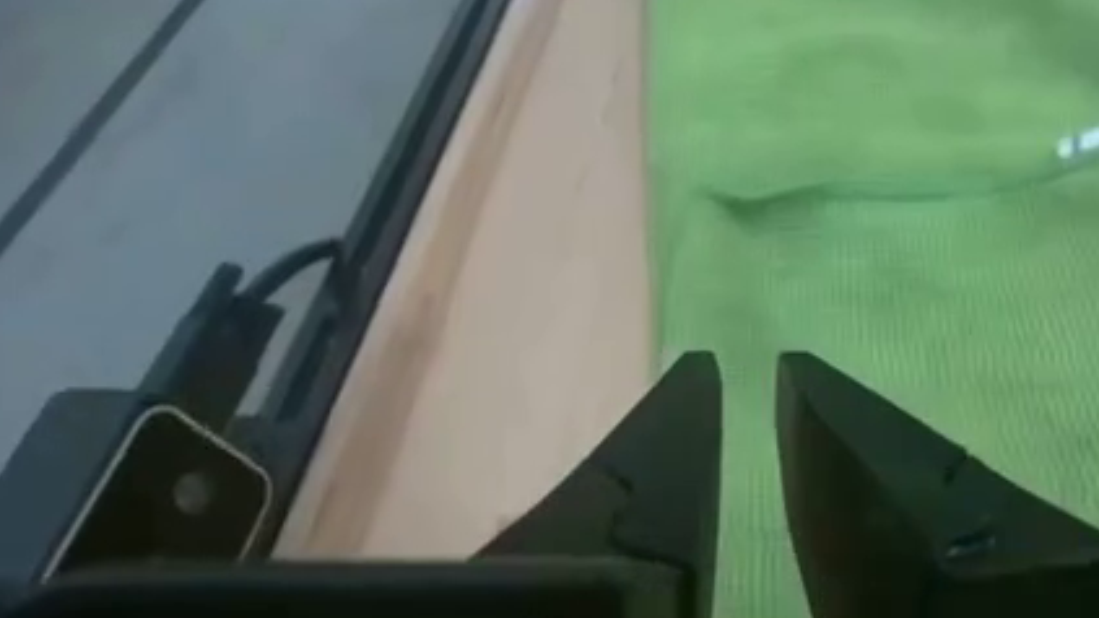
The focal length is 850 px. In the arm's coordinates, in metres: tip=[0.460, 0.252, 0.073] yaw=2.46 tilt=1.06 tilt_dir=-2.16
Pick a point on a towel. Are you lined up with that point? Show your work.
Towel: pixel (960, 214)
Where the gripper would land, going straight down: (781, 588)
Offset right in the picture ≈ 0.057 m
Offset up in the picture ≈ 0.096 m
Picture right, in the arm's axes = (cos(yaw), sin(yaw)) = (cos(2.46), sin(2.46)) = (-0.777, 0.630)
Picture up, in the arm's axes = (-sin(yaw), cos(yaw)) = (-0.630, -0.777)
Move = offset right · picture right + offset up · picture up = 0.057 · (-0.777, 0.630) + 0.096 · (-0.630, -0.777) = (-0.105, -0.039) m
Target = tip + move = (0.460, 0.252) + (-0.105, -0.039) = (0.355, 0.213) m
Distance to move = √((-0.105)² + (-0.039)²) = 0.112 m
Lined up (within 0.02 m)? 0.112 ≥ 0.02, so no
